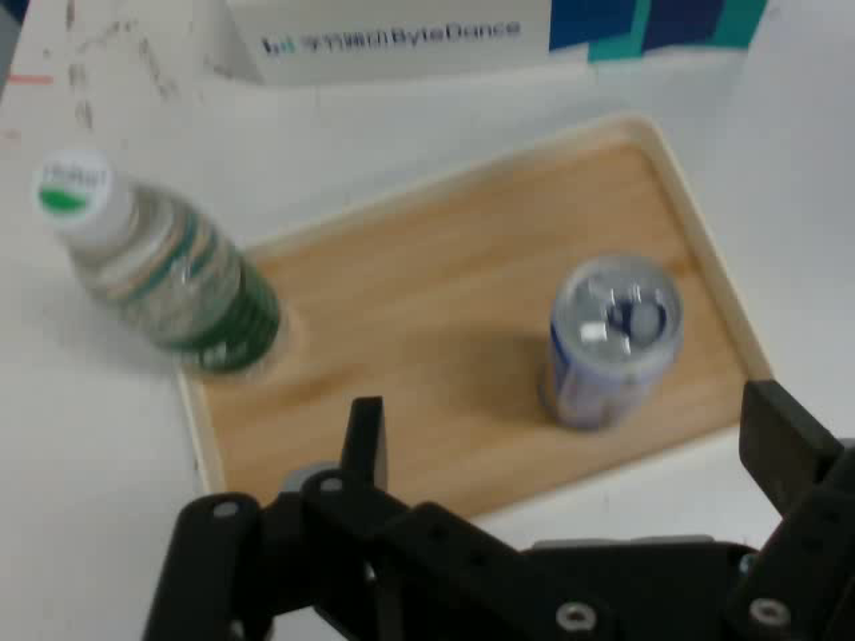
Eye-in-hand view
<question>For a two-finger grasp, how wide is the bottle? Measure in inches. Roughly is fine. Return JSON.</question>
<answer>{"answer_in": 2}</answer>
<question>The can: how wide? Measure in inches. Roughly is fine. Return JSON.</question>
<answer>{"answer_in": 2}</answer>
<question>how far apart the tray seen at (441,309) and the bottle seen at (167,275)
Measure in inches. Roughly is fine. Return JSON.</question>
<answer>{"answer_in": 6}</answer>
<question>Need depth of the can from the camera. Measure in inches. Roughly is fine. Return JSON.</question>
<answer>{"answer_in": 12}</answer>
